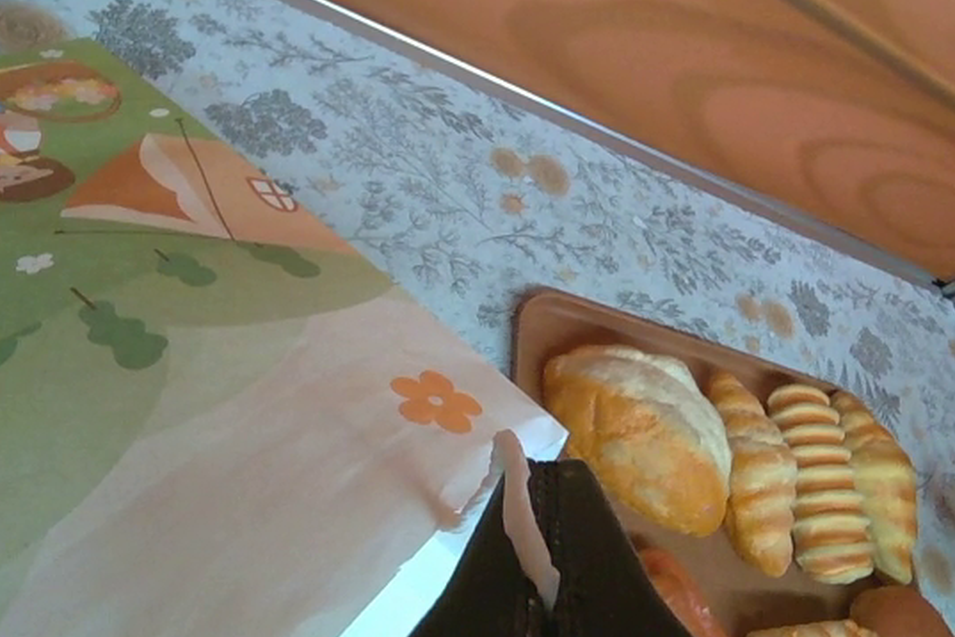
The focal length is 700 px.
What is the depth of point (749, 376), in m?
0.575
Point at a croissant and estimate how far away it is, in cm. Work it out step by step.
Position in the image: (763, 477)
Edge pixels: (747, 391), (770, 574)
Apparent size = √((770 − 747)² + (574 − 391)²) = 184 px
Real size ≈ 12.4 cm
Distance = focal length × real size / apparent size = 700 × 12.4 / 184 = 47.2 cm
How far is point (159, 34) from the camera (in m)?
0.434
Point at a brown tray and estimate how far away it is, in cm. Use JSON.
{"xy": [557, 321], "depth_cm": 49.4}
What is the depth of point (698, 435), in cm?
42.8
